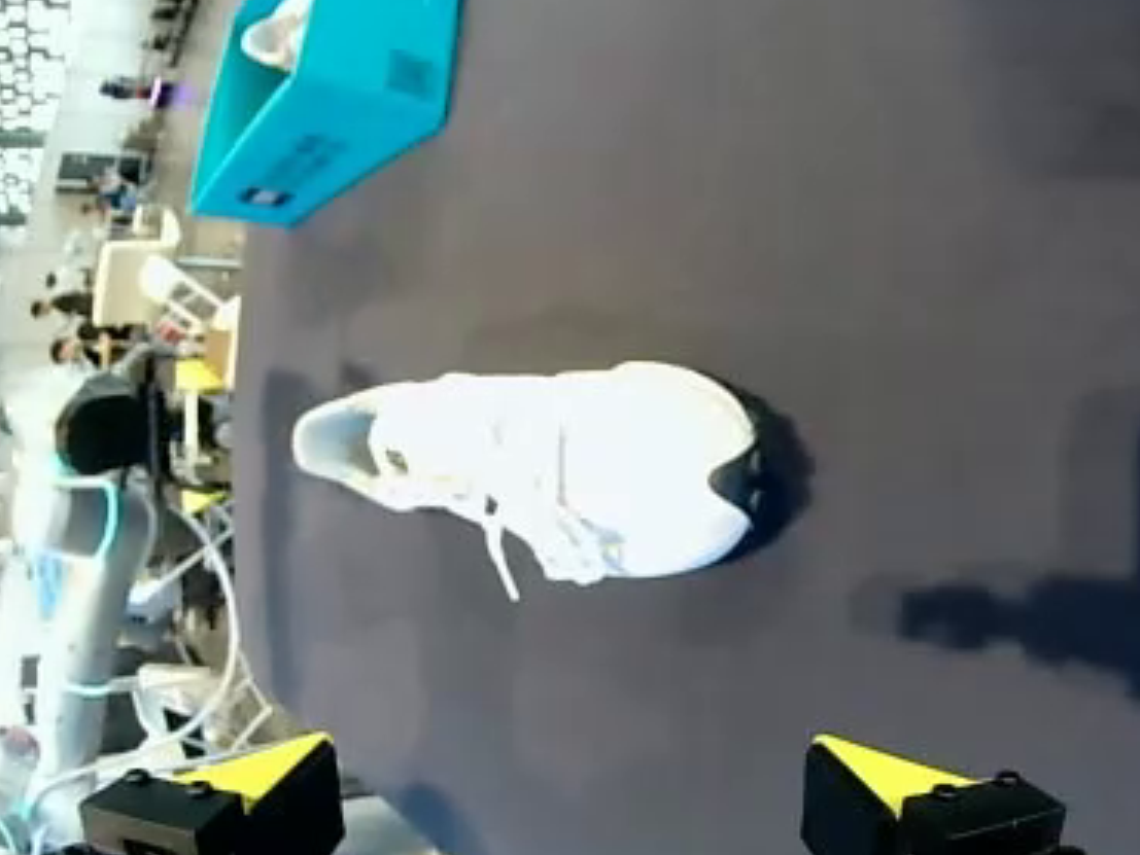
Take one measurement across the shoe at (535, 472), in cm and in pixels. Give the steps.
Real span ≈ 9.3 cm
Opposite edges: (529, 375), (542, 572)
Span in the image = sqrt((542 - 529)^2 + (572 - 375)^2) = 197 px
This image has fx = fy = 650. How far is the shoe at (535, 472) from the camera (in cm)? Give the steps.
Depth = focal length * real span / span in the image = 650 * 9.3 / 197 = 30.7 cm
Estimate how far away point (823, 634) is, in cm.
27.8
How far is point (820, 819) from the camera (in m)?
0.106
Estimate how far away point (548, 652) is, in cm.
41.0
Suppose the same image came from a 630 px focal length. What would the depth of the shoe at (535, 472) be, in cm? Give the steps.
Depth = focal length * real span / span in the image = 630 * 9.3 / 197 = 29.7 cm
